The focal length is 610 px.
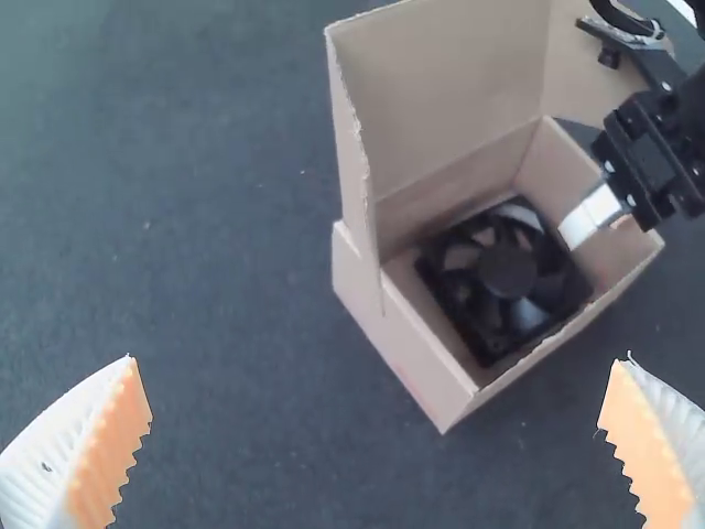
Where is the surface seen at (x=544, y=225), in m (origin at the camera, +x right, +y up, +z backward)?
(0.120, 0.037, -0.431)

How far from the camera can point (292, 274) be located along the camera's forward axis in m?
0.43

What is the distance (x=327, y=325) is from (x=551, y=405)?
0.16 meters

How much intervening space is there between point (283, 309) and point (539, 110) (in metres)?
0.22

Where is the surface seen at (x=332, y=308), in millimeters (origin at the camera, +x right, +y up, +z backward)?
(-33, -22, -418)

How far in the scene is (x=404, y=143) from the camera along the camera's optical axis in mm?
346

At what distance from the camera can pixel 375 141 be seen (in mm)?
331

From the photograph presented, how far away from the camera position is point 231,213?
44.6cm

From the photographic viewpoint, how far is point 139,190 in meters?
0.45

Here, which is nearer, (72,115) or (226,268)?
(226,268)

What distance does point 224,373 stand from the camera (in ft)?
1.28

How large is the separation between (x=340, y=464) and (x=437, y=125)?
0.22 m

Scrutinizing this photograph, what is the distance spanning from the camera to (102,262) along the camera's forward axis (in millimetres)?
416

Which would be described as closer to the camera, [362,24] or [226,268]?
[362,24]

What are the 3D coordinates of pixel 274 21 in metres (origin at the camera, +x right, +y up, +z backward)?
(-0.106, 0.255, -0.555)

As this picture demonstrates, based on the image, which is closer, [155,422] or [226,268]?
[155,422]

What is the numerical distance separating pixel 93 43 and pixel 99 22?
3.9 centimetres

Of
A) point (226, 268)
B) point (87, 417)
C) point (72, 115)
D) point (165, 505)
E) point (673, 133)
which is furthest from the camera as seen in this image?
point (72, 115)

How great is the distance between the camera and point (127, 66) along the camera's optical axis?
514 mm

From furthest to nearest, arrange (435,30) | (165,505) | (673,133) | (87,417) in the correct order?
(165,505) → (435,30) → (673,133) → (87,417)

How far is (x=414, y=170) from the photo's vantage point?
1.214ft

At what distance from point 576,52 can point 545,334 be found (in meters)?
0.19
